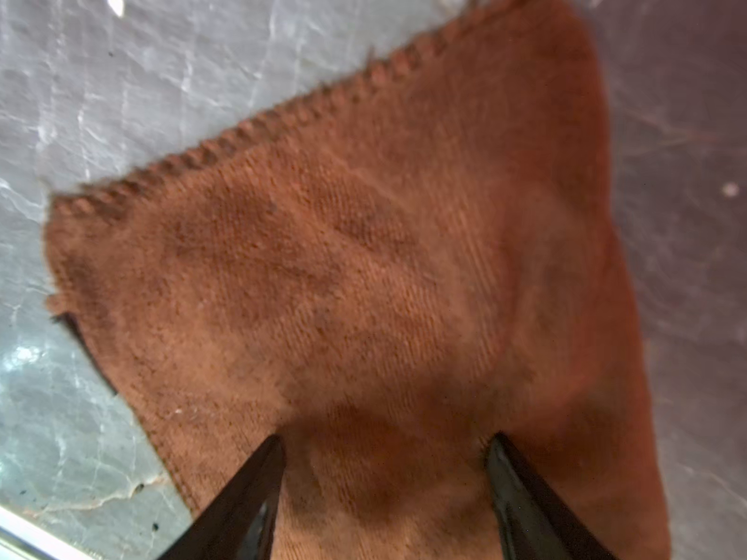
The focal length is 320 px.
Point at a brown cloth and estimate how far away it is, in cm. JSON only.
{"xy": [348, 269], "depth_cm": 8.3}
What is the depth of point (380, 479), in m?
0.098
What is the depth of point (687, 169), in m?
0.076
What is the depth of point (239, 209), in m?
0.082
